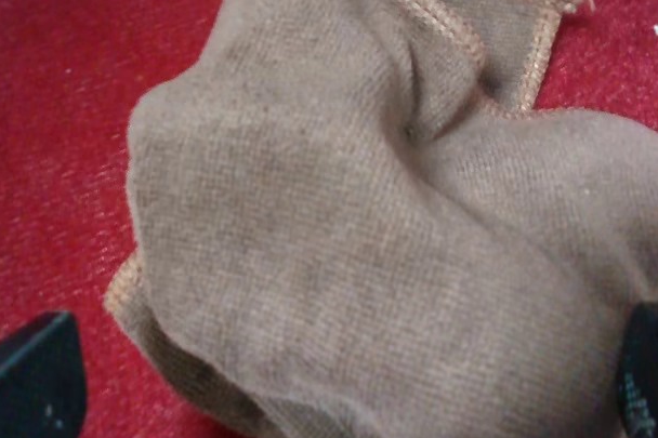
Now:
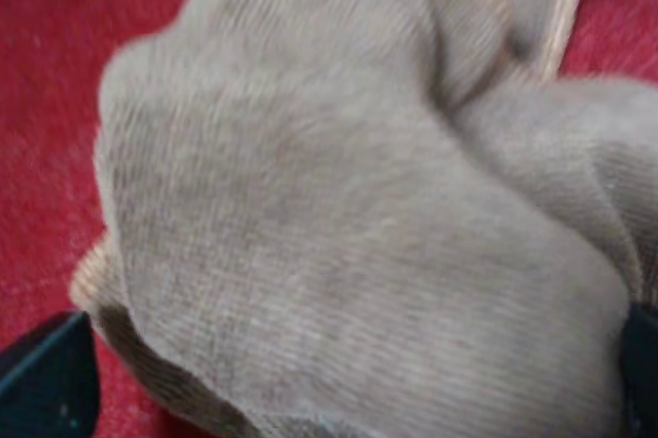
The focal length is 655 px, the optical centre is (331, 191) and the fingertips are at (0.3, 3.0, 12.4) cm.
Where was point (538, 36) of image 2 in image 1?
[518, 68]
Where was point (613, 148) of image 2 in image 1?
[567, 171]
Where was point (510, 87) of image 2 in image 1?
[482, 119]
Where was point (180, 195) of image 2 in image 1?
[190, 211]
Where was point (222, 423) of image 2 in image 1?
[238, 416]
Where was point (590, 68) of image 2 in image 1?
[565, 97]
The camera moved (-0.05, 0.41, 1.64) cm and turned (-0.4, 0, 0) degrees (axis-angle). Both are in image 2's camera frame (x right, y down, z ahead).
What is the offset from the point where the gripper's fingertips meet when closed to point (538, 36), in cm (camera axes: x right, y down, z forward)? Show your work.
In image 1: (518, 68)
Lens distortion: small
With the camera's turn undone = (518, 68) rotated by (0.4, 0, 0) degrees = (518, 63)
Disparity in y = 63 - 36 = 27 px
Pixels from centre = 63 - 191 = -128 px
Depth = (focal length · move down - pixels from centre · move ahead) / disparity = (655 · 0.41 - (-128) · 1.64) / 27 = (268.55 - (-209.92)) / 27 = 478.47 / 27 = 17.7 cm
Right of the camera = (x - centre x) · depth / focal length = (538 - 331) · 17.7 / 655 = 5.6 cm
Down from the camera = (y - centre y) · depth / focal length = (36 - 191) · 17.7 / 655 = -4.2 cm
Offset = (right, down, depth) - fingertips = (5.6, -4.2, 17.7) - (0.3, 3.0, 12.4) = (5.3, -7.2, 5.3) cm
Between the fingers? no
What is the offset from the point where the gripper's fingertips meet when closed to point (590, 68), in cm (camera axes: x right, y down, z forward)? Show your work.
In image 1: (565, 97)
Lens distortion: small
With the camera's turn undone = (565, 97) rotated by (0.4, 0, 0) degrees = (565, 92)
Disparity in x = 565 - 590 = -25 px
Pixels from centre = 565 - 331 = 234 px
Depth = (focal length · move right - pixels from centre · move ahead) / disparity = (655 · (-0.05) - 234 · 1.64) / (-25) = (-32.75 - 383.76) / (-25) = -416.51 / (-25) = 16.7 cm
Right of the camera = (x - centre x) · depth / focal length = (590 - 331) · 16.7 / 655 = 6.6 cm
Down from the camera = (y - centre y) · depth / focal length = (68 - 191) · 16.7 / 655 = -3.1 cm
Offset = (right, down, depth) - fingertips = (6.6, -3.1, 16.7) - (0.3, 3.0, 12.4) = (6.3, -6.1, 4.3) cm
Between the fingers? no
